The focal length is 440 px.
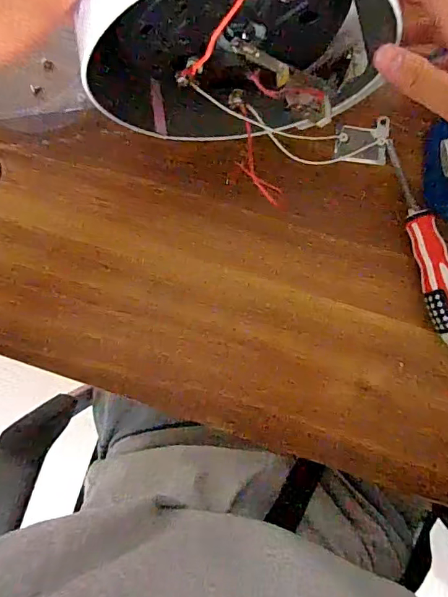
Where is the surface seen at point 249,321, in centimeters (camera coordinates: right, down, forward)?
(3.0, 2.1, 47.1)

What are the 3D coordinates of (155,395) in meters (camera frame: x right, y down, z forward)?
(-0.066, 0.095, 0.473)

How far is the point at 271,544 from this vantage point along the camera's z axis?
36.5 cm

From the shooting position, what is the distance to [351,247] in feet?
1.42

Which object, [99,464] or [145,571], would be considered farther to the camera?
[99,464]

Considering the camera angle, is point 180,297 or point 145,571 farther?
point 180,297

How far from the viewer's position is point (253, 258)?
46.0cm

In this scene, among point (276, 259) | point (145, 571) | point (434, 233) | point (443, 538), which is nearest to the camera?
point (145, 571)

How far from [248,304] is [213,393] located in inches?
3.88

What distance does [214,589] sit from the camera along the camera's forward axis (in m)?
0.30

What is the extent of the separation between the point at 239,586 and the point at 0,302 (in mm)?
294

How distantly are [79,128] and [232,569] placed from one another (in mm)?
367

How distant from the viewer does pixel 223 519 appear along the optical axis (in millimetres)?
401

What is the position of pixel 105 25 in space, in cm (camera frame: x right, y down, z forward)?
(-5.9, -14.0, 22.1)

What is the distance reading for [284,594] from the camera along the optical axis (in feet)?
1.01

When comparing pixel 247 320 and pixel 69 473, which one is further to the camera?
pixel 69 473

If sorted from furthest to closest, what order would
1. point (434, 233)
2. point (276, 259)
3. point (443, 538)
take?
1. point (443, 538)
2. point (276, 259)
3. point (434, 233)

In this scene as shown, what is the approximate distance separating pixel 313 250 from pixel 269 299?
0.228 ft

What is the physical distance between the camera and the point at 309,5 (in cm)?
28.7

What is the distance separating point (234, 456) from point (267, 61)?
38.1 cm

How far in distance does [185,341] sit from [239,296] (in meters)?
0.07

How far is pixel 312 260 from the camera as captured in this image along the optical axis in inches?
17.70

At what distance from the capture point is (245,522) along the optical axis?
1.316 ft
